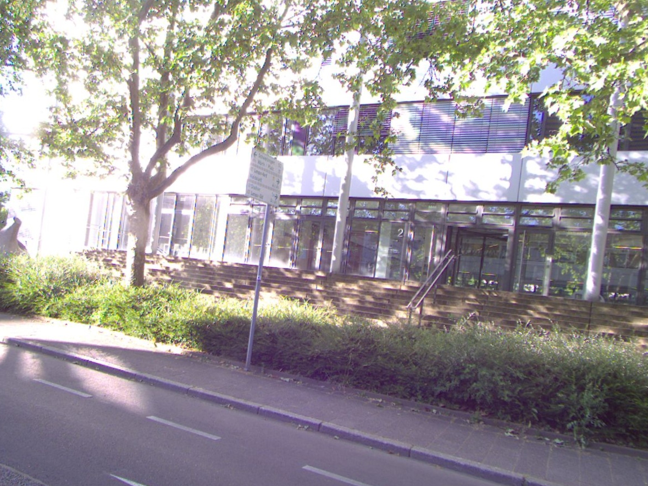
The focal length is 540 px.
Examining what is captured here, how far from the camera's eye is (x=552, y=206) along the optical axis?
66.0 feet

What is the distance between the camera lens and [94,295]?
11.7 meters

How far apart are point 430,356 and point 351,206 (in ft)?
48.7

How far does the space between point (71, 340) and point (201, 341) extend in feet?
8.08

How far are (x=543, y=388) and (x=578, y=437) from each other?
68cm

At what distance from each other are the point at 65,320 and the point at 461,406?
8398 mm

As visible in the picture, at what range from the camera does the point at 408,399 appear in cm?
823

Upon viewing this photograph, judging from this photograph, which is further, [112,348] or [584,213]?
[584,213]

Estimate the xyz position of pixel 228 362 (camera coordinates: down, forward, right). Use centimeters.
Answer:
(205, 940, -169)

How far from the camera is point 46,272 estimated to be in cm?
1189

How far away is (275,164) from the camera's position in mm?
9255

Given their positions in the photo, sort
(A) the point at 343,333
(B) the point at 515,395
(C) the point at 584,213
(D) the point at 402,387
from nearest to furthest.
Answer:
1. (B) the point at 515,395
2. (D) the point at 402,387
3. (A) the point at 343,333
4. (C) the point at 584,213

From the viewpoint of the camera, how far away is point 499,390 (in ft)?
25.1

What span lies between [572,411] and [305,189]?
691 inches

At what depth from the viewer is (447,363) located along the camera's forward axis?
8109 millimetres

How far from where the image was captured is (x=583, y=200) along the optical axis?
19569mm

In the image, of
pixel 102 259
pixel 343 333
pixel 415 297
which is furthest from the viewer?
pixel 102 259

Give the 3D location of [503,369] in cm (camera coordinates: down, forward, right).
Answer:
(171, 786, 247)

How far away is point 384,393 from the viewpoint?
331 inches

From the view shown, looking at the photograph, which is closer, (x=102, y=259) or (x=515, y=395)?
(x=515, y=395)

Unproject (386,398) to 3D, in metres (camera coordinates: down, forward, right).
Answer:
(2.25, 8.19, 0.92)

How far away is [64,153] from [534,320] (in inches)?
480
